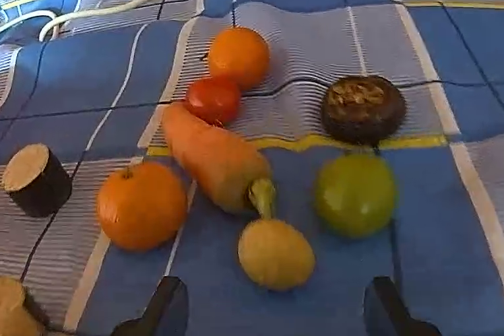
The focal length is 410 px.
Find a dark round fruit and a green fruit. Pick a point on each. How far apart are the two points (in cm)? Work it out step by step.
Dark round fruit: pixel (362, 110), depth ≈ 18.8 cm
Green fruit: pixel (355, 193), depth ≈ 15.1 cm
Gap in the image plane ≈ 3.9 cm
Depth gap = 18.8 - 15.1 = 3.7 cm
Straight-line distance = sqrt(gap in the image plane^2 + depth gap^2) = sqrt(3.9^2 + 3.7^2) = 5.4 cm
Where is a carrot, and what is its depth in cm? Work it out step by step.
Position in the image: (226, 166)
Opposite edges: (195, 181), (239, 137)
Size in pixels = sqrt((239 - 195)^2 + (181 - 137)^2) = 62 px
Actual size ≈ 2.7 cm
Depth = focal length * actual size / size in pixels = 410 * 2.7 / 62 = 17.9 cm
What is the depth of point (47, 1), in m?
0.437
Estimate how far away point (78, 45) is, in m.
0.304
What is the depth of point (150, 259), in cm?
16.9
